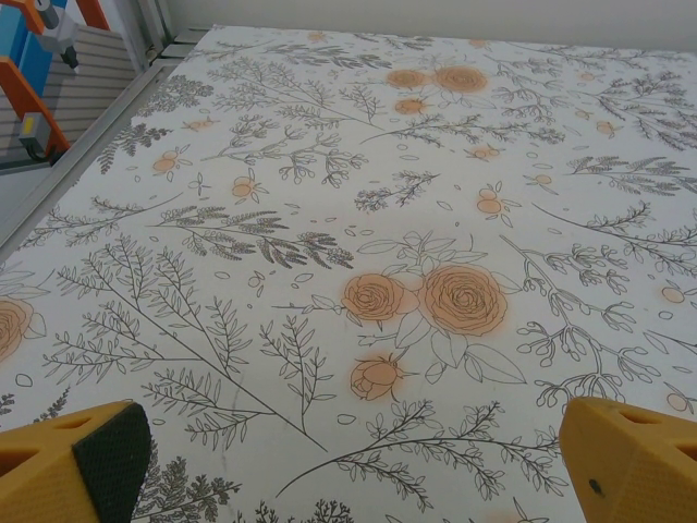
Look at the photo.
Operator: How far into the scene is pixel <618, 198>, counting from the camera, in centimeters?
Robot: 23.8
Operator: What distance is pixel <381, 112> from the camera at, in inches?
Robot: 11.7
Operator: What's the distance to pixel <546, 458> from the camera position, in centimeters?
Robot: 15.3
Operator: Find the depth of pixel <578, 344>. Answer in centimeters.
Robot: 18.1
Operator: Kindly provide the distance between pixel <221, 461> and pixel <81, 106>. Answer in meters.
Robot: 0.343
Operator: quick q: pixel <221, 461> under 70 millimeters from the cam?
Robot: No
